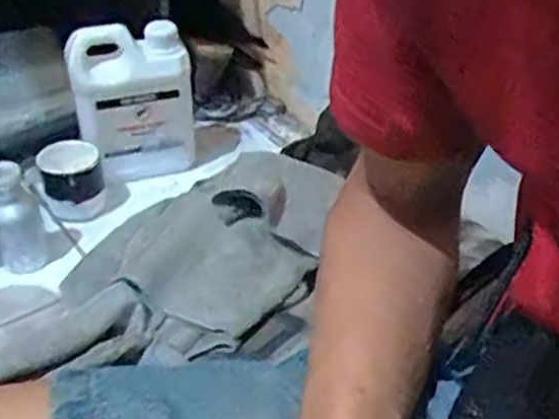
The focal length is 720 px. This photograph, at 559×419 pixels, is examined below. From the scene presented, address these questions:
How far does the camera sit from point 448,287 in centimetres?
43.1

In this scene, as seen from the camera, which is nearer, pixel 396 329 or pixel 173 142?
pixel 396 329

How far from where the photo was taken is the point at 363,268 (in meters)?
0.405

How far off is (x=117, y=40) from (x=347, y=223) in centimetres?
45.7

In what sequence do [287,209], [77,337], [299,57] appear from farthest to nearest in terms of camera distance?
[299,57] > [287,209] > [77,337]

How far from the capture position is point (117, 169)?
796mm

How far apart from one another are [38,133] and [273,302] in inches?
16.08

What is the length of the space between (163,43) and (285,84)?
0.678 ft

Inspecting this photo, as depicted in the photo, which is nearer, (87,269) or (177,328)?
(177,328)

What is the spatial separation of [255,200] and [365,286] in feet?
0.959

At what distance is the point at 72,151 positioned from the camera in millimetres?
777

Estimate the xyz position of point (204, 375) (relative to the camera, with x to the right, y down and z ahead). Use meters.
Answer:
(-0.043, 0.096, 0.414)

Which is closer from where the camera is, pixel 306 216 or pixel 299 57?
pixel 306 216

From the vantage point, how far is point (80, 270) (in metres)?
0.702

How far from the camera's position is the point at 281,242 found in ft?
2.184

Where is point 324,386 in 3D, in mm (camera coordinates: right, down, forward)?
(22, 87, 353)

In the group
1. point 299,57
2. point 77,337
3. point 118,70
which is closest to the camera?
point 77,337

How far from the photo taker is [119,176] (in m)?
0.795

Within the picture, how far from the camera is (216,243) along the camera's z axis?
652 mm

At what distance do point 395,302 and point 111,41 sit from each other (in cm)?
51.0

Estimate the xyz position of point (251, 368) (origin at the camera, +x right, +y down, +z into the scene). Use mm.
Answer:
(-17, 93, 420)

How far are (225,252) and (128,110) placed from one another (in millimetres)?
234

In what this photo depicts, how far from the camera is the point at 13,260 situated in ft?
2.316
